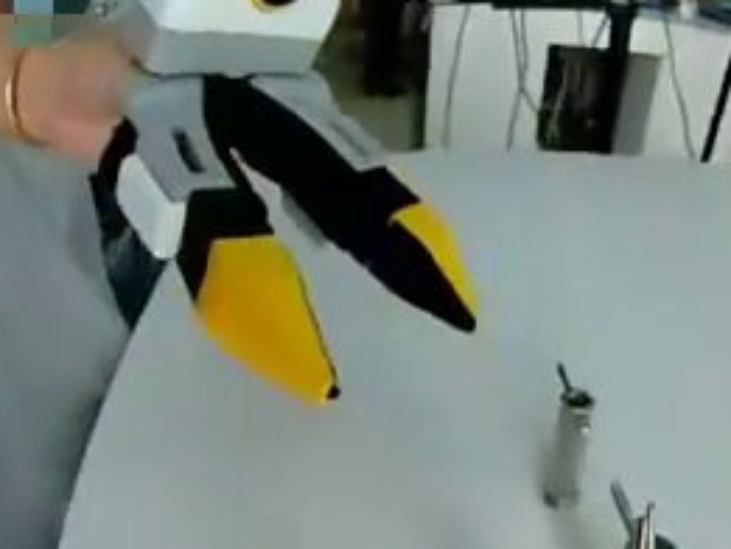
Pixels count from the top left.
How far does the camera sit from pixel [359, 270]? Reply in plain English. Answer: In this image, the depth of pixel [359, 270] is roughly 0.423 m.
Estimate how far from the lens pixel [315, 18] is. Reply in plain English. Answer: By my estimate, pixel [315, 18] is 0.216 m from the camera.
Tell me the distance from the viewpoint to pixel [642, 376]. Reply in plain English. Answer: In camera coordinates, pixel [642, 376] has a depth of 0.307 m.
Give the depth of pixel [303, 502] relative to the camera. Reply in plain English. Answer: By my estimate, pixel [303, 502] is 0.262 m from the camera.
Distance of pixel [233, 113] from camera < 0.44 m? Write 1 for yes and 0 for no. Answer: 1
For this image, determine the depth of pixel [653, 329]. Reply in plain English. Answer: The camera's distance to pixel [653, 329] comes out to 0.343 m.
I'd like the distance from the camera to pixel [149, 303]. Reply in plain English. Answer: The range from the camera to pixel [149, 303] is 0.419 m.
What is the direct line distance between pixel [233, 113] and pixel [149, 303]? Reply in plain English. Answer: A string stretched from pixel [233, 113] to pixel [149, 303] would measure 0.232 m.
